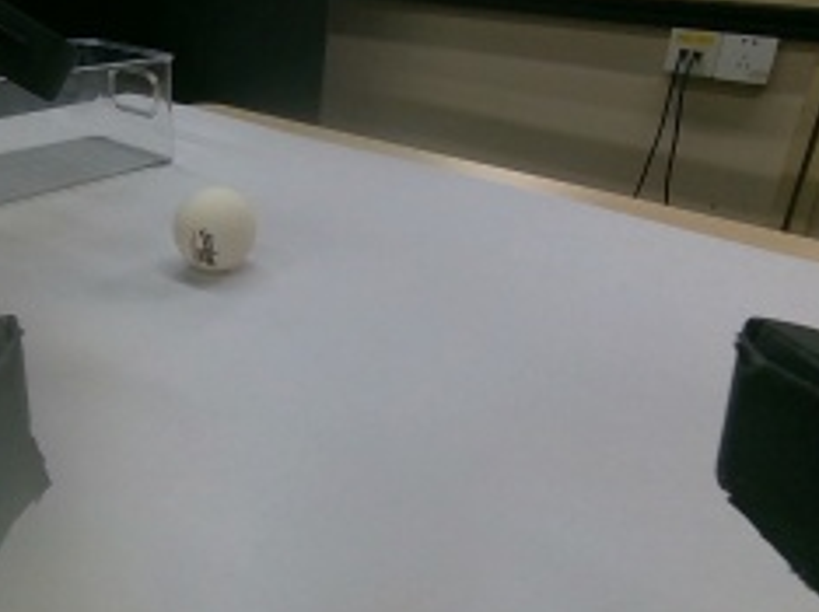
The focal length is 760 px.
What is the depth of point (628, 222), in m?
0.436
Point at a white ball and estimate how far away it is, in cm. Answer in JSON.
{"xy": [215, 218], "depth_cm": 34.7}
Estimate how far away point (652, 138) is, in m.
1.454
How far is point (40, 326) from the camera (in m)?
0.314
